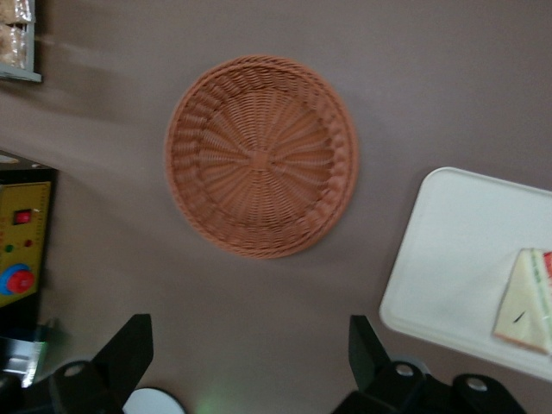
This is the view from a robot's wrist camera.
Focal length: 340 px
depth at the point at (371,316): 542 mm
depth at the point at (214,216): 548 mm
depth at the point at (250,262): 572 mm
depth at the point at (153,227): 601 mm
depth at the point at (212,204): 555 mm
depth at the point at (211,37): 529 mm
